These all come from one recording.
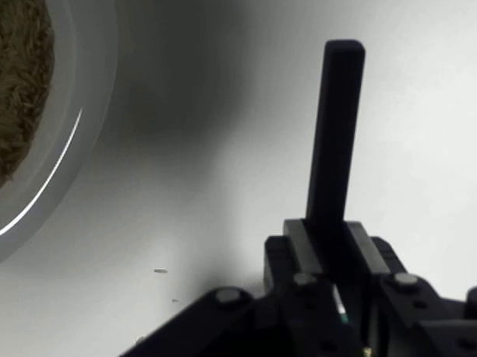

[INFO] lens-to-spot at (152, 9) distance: 29 centimeters
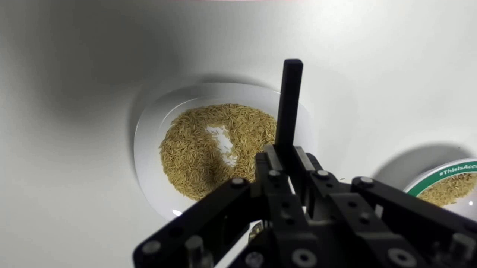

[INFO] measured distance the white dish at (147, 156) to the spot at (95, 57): 12 centimeters
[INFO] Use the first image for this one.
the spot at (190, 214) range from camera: 32 centimeters
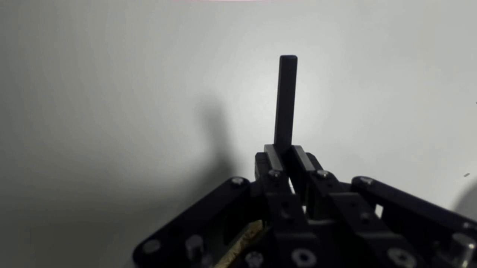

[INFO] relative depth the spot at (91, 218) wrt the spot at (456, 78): -8 centimeters
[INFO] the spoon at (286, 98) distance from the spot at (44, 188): 20 centimeters
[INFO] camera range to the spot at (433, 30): 29 centimeters
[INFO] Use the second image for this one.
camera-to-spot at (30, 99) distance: 31 centimeters
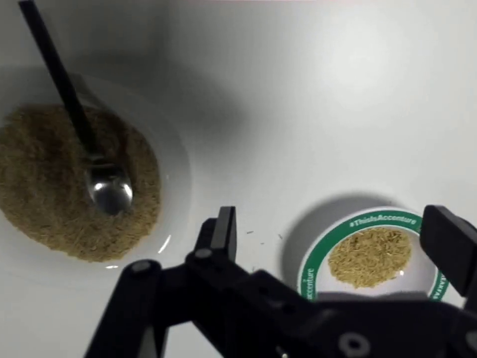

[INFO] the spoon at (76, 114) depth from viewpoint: 32 centimeters
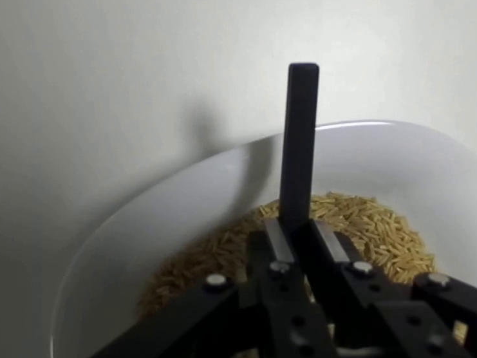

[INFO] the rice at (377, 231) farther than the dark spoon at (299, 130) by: 6 centimeters
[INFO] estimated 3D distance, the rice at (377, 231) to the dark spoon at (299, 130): 9 centimeters
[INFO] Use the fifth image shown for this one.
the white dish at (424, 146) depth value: 21 centimeters
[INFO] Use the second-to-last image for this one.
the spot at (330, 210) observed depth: 39 centimeters
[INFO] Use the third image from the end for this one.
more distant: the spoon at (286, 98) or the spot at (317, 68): The spot at (317, 68)
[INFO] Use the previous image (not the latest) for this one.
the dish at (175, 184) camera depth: 37 centimeters
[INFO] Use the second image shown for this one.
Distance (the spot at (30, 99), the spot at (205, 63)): 20 centimeters
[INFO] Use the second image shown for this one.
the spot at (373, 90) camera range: 33 centimeters
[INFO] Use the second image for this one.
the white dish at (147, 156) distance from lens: 32 centimeters
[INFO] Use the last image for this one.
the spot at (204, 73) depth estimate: 22 centimeters
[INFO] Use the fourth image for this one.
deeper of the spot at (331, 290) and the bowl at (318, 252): The spot at (331, 290)
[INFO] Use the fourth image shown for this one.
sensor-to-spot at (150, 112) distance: 34 centimeters
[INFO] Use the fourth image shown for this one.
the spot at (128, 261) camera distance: 38 centimeters
